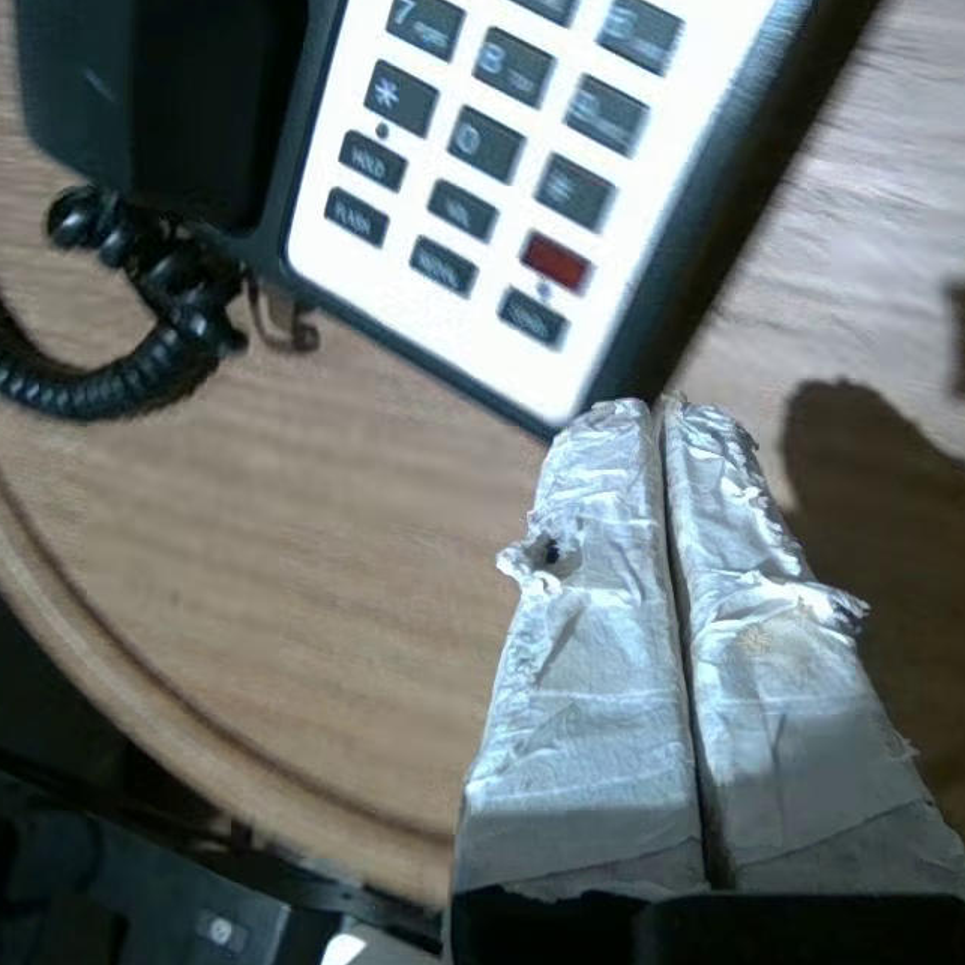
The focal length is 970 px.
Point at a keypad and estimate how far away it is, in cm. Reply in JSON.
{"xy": [511, 63], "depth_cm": 16.3}
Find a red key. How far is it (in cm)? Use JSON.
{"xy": [550, 258], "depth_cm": 17.4}
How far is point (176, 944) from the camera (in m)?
0.501
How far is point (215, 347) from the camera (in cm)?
23.4
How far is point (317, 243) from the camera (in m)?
0.195
